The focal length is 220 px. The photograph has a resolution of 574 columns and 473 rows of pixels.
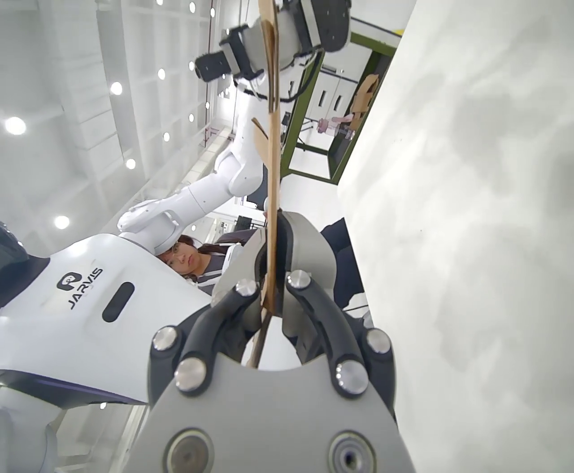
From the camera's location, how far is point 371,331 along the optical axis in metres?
0.071

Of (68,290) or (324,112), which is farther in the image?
(324,112)

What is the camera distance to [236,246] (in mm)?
956

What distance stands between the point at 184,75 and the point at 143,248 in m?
6.717

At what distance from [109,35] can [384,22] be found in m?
4.522

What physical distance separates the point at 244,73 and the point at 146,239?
449 millimetres

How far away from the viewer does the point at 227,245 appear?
40.39 inches

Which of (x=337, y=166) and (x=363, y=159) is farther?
(x=337, y=166)

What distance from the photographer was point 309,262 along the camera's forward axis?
0.329 ft

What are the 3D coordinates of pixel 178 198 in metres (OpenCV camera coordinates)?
(-0.245, -0.067, 0.535)

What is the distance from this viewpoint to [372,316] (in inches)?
15.50

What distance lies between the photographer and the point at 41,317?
0.282 metres

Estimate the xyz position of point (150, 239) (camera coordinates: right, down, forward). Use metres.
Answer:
(-0.308, 0.035, 0.519)

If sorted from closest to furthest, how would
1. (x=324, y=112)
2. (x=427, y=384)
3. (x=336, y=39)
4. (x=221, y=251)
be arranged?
(x=336, y=39) < (x=427, y=384) < (x=221, y=251) < (x=324, y=112)

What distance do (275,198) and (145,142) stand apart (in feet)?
20.170

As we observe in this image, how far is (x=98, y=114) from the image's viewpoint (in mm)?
3796

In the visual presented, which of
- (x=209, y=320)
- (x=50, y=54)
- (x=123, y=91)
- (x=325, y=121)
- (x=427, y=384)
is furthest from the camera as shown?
(x=123, y=91)

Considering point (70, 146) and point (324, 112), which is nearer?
point (324, 112)

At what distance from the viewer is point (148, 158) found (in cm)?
524.4

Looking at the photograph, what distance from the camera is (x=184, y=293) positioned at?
43.0cm

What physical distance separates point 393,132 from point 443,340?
38.6 cm

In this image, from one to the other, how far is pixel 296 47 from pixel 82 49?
5.132 metres

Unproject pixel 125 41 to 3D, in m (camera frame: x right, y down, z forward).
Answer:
(-2.858, -3.530, 3.812)
